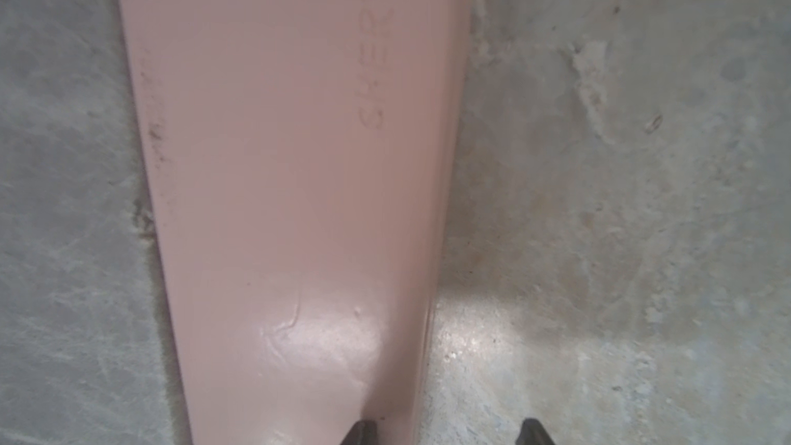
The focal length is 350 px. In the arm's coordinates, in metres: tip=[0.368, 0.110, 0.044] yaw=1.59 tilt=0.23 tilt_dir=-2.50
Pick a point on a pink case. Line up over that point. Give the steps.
Pink case: pixel (295, 12)
Going straight down, the gripper lands at: (459, 364)
Offset right in the image ~ -0.031 m
Offset up in the image ~ 0.095 m
Image right, in the arm's axes = (cos(yaw), sin(yaw)) = (cos(1.59), sin(1.59)) = (-0.019, 1.000)
Image up, in the arm's axes = (-sin(yaw), cos(yaw)) = (-1.000, -0.019)
Move = offset right * image right + offset up * image up = -0.031 * (-0.019, 1.000) + 0.095 * (-1.000, -0.019) = (-0.094, -0.033) m
Goal = tip + move = (0.368, 0.110) + (-0.094, -0.033) = (0.274, 0.077) m
Distance to move = sqrt((-0.094)**2 + (-0.033)**2) = 0.100 m
Lined up already (within 0.02 m)? 0.100 >= 0.02, so no
